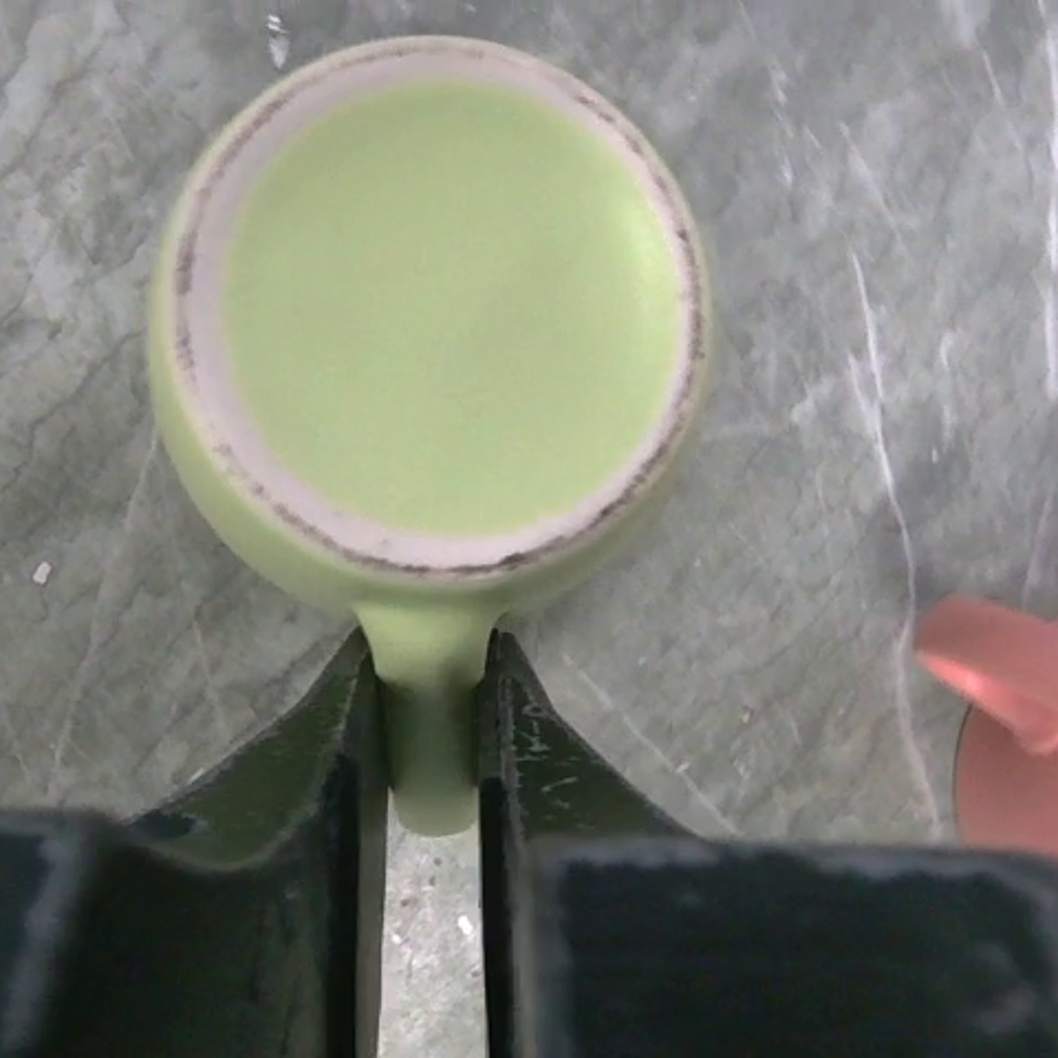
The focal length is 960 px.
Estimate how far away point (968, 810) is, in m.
0.213
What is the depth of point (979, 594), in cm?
21.6
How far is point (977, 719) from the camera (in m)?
0.212
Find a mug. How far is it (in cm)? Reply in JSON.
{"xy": [428, 309], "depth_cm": 9.8}
